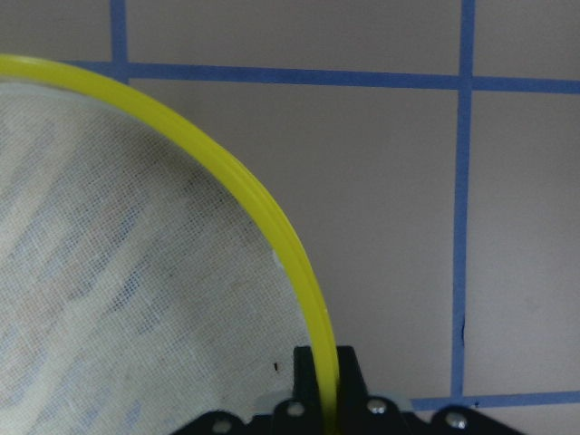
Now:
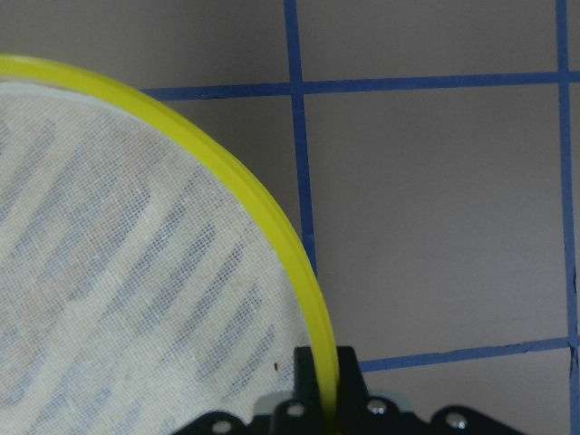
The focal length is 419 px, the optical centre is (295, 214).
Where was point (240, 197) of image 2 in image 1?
moved
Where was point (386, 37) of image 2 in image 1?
[238, 15]
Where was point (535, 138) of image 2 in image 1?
[423, 155]
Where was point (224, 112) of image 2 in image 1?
hidden
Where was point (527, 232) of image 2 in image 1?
[406, 270]
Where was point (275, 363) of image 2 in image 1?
moved
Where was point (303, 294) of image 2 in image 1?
moved
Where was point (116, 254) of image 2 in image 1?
moved
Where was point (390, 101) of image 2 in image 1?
[238, 95]
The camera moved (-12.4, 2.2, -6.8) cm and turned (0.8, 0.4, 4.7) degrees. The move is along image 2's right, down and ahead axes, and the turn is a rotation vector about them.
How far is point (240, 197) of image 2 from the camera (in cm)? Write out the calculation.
In image 1: it moved, so can't triangulate
Depth ≈ 12.7 cm
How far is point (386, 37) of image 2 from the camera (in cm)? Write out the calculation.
In image 1: (238, 15)
Lens distortion: small
Corrected for the turn = (238, 15) rotated by (-0.8, -0.4, -4.7) degrees = (220, 27)
Shift in x = 220 - 386 = -166 px
Pixels from centre = 220 - 295 = -75 px
Depth = (focal length × move right - pixels from centre × move ahead) / shift = (419 × (-12.4) - (-75) × (-6.8)) / (-166) = (-5195.6 - 510) / (-166) = -5705.6 / (-166) = 34.4 cm
